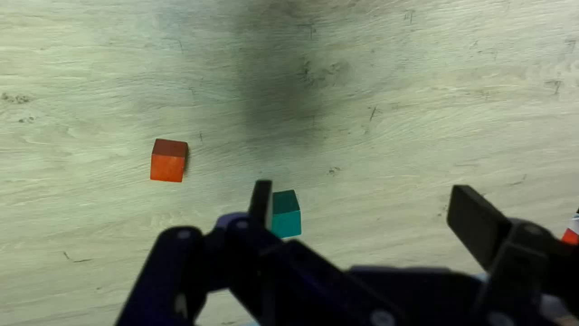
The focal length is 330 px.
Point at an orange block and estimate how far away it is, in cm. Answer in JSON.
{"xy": [168, 160], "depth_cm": 42.0}
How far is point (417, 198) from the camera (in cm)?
58.1
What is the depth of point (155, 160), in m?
0.416
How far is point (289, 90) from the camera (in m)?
0.424
